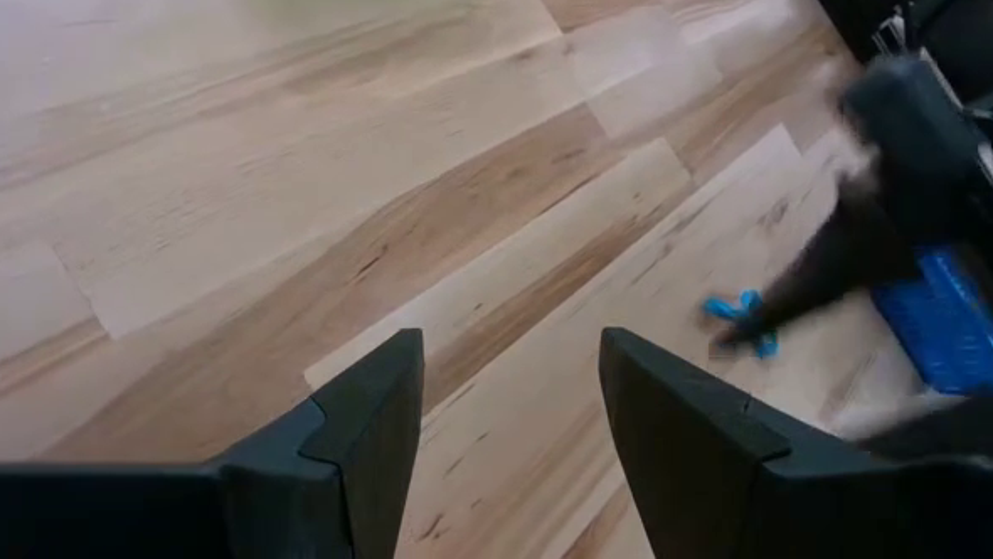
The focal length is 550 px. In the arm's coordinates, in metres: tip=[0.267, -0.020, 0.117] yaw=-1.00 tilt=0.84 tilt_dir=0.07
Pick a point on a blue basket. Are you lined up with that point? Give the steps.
Blue basket: at (950, 334)
Spot straight below the gripper: (341, 410)
Offset right in the image ≈ 0.433 m
Offset up in the image ≈ 0.070 m
Image right, in the arm's axes = (cos(yaw), sin(yaw)) = (cos(-1.00), sin(-1.00)) = (0.540, -0.841)
Image up, in the arm's axes = (-sin(yaw), cos(yaw)) = (0.841, 0.540)
Move = offset right × image right + offset up × image up = 0.433 × (0.540, -0.841) + 0.070 × (0.841, 0.540) = (0.293, -0.326) m
Goal = tip + move = (0.267, -0.020) + (0.293, -0.326) = (0.560, -0.346) m
Length of the move = √(0.293² + (-0.326)²) = 0.438 m
Lined up (within 0.02 m)? 0.438 ≥ 0.02, so no
